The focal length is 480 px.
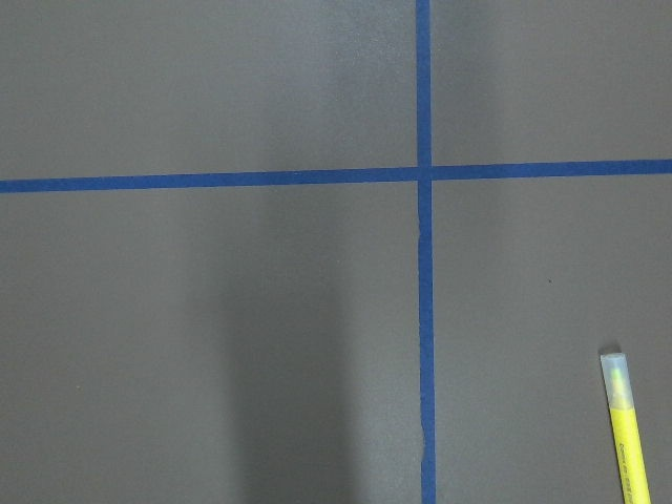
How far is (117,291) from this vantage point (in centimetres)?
37.3

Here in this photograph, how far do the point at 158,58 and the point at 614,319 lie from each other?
387 mm

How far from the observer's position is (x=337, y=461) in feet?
1.171

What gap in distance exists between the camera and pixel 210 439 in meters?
0.366

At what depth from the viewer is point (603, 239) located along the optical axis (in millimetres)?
340

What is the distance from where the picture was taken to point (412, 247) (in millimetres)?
353

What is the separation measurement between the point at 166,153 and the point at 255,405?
0.665ft

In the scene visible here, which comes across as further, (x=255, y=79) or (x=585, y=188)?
(x=255, y=79)

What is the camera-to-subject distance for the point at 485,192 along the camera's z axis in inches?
13.69

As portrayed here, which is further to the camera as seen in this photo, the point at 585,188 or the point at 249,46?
the point at 249,46

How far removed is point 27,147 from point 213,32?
173 mm

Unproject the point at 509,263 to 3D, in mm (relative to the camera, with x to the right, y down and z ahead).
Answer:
(124, 9, 346)

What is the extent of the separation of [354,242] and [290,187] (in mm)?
63

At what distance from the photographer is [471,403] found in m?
0.348

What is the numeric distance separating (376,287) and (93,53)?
0.283m

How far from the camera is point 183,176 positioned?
36.8 centimetres

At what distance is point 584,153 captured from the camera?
1.121 feet

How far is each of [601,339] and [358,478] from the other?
7.88 inches

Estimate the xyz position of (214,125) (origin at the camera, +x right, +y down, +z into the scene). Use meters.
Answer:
(-0.092, -0.094, 0.366)

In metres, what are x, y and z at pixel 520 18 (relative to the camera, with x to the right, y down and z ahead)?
(0.132, -0.166, 0.346)
